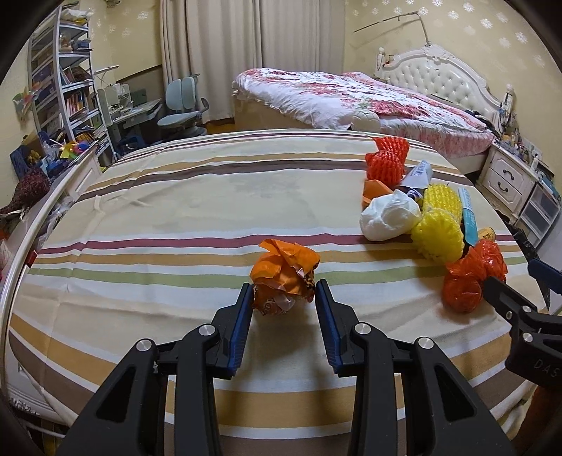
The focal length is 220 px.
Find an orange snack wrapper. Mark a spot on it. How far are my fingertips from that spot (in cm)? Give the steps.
Where the fingertips would meet: at (283, 291), depth ≈ 13.1 cm
Orange snack wrapper: at (281, 274), depth ≈ 11.4 cm
Forward = object depth - fingertip depth = 11.4 - 13.1 = -1.7 cm
Right of the fingertips ≈ -0.1 cm
Down from the fingertips ≈ -1.4 cm
Distance = sqrt(forward^2 + right^2 + down^2) = sqrt((-1.7)^2 + (-0.1)^2 + (-1.4)^2) = 2.2 cm
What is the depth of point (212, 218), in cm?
21.0
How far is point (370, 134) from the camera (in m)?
0.397
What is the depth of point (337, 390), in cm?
10.0
